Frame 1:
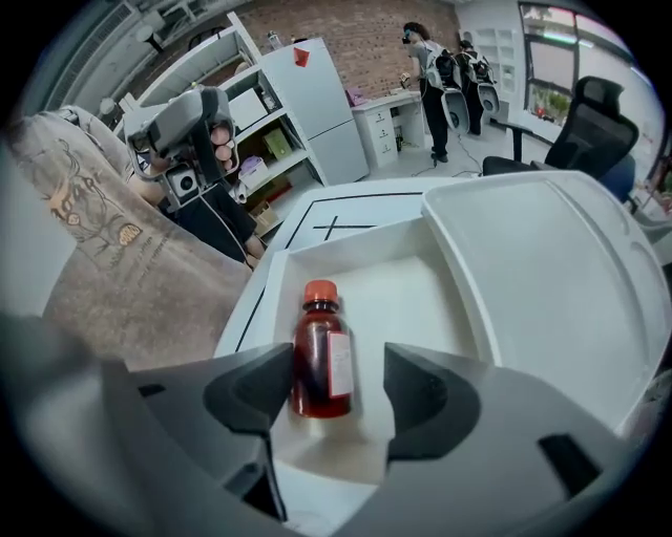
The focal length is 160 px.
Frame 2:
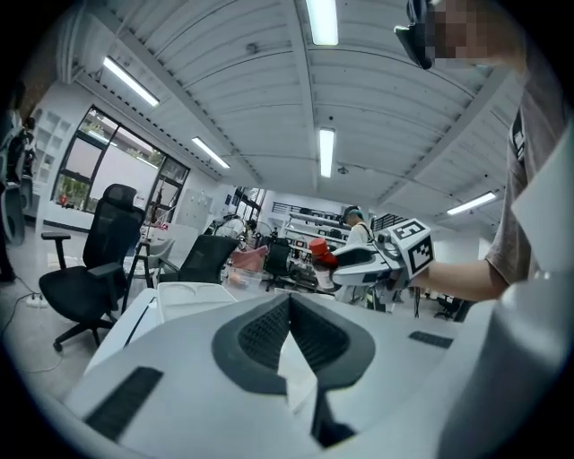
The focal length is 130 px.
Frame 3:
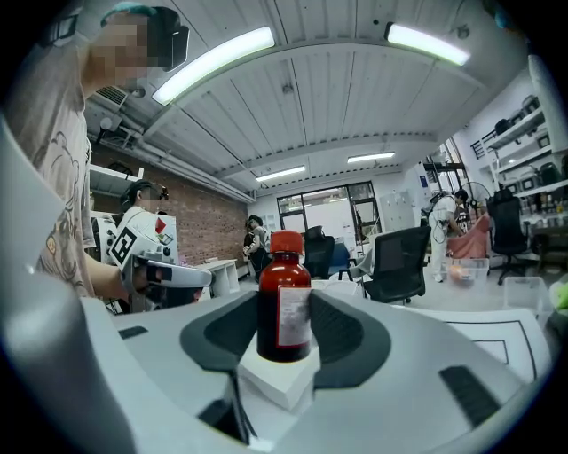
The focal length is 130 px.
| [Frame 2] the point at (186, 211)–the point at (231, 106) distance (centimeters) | 308 |
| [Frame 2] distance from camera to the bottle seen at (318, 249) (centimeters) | 22 |
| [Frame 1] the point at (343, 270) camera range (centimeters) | 17 |
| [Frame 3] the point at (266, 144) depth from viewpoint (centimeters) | 243 |
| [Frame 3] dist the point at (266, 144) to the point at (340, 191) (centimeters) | 276 |
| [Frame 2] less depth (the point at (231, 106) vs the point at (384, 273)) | point at (384, 273) |
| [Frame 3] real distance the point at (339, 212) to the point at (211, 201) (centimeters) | 370 |
